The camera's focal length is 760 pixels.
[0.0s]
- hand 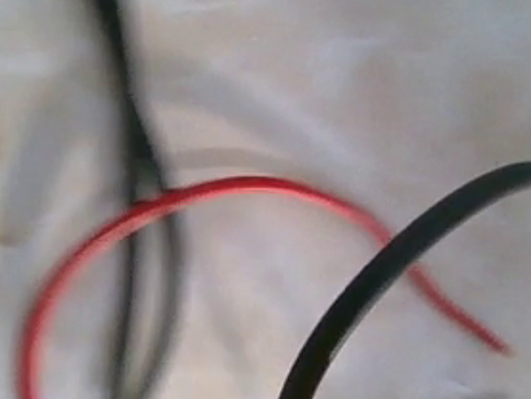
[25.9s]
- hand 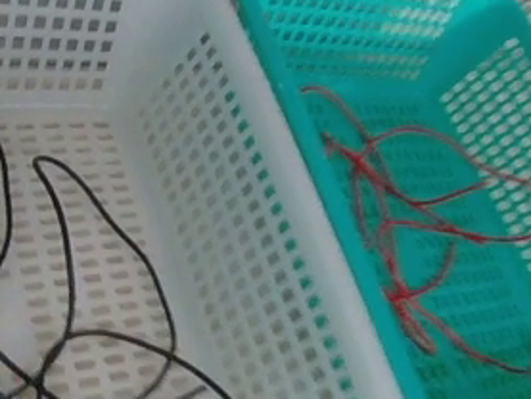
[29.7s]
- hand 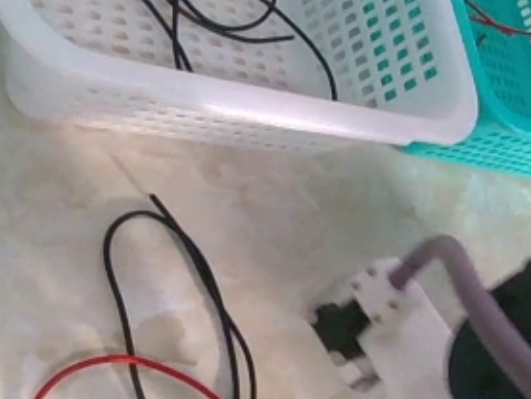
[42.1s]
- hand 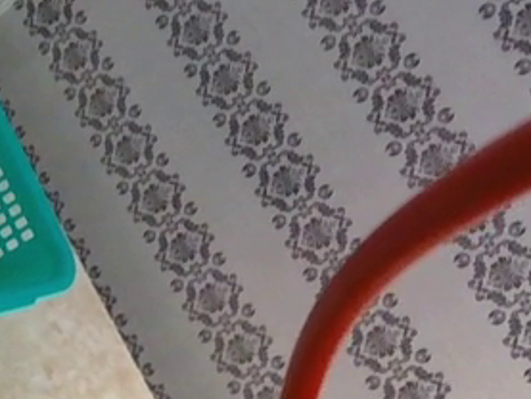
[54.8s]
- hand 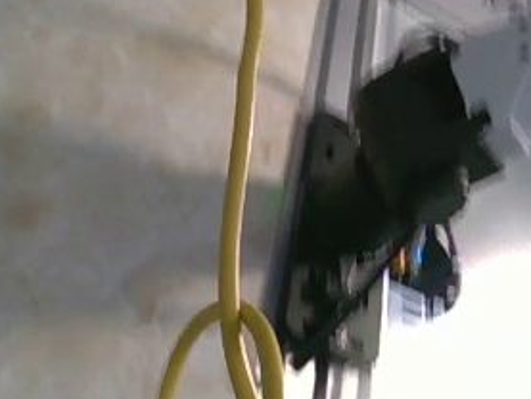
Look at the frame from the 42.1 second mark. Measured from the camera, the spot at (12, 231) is 557 mm away.
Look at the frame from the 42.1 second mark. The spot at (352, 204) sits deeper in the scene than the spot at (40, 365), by 96 mm.
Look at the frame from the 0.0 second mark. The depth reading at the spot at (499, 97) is 208 mm.
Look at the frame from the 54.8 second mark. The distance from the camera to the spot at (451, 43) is 422 mm.
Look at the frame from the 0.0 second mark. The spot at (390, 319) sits 193 mm from the camera.
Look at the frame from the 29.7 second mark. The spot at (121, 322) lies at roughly 357 mm from the camera.
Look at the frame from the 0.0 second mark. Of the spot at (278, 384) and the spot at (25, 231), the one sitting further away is the spot at (278, 384).
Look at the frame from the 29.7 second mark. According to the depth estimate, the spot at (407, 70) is 440 mm from the camera.
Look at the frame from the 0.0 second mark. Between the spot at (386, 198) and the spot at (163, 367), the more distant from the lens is the spot at (386, 198).
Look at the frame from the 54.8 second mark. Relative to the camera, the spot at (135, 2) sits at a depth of 547 mm.
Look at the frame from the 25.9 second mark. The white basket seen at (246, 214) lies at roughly 398 mm from the camera.
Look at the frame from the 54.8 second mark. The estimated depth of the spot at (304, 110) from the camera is 578 mm.
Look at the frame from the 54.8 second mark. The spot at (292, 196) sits 524 mm from the camera.
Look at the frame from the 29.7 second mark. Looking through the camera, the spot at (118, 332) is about 357 mm away.
